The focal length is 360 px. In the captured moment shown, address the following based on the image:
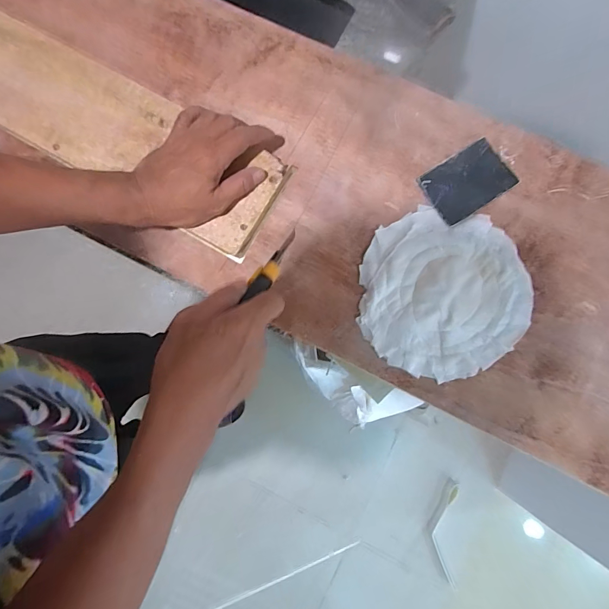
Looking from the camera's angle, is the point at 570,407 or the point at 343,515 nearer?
the point at 570,407

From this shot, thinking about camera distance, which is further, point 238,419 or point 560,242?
point 238,419

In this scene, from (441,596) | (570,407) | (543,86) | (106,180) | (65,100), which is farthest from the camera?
(441,596)

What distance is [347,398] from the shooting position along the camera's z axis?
733mm

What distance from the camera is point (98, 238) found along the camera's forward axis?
41.4 cm

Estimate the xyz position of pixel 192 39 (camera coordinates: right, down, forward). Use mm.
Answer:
(-137, -325, 444)

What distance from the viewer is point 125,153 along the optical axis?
405 millimetres

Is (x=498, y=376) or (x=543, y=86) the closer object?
(x=498, y=376)

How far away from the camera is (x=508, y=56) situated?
2.110ft

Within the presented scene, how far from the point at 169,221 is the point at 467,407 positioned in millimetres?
360

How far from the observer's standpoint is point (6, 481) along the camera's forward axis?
0.285m

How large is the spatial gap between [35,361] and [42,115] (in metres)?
0.276

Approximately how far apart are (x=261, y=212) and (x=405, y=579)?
4.209 ft

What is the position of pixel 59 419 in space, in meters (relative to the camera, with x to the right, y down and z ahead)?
(-0.241, 0.114, 0.357)

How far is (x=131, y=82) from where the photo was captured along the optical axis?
414mm

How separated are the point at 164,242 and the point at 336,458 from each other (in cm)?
105.6

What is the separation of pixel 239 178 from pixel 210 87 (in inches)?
5.83

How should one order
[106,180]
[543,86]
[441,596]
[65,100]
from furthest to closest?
[441,596], [543,86], [65,100], [106,180]

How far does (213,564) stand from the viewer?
1.159 meters

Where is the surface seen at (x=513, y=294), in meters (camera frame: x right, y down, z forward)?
(0.222, -0.011, 0.384)

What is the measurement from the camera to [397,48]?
46.1cm

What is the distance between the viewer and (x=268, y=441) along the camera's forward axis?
4.141ft

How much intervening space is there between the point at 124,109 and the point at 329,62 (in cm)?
24.5
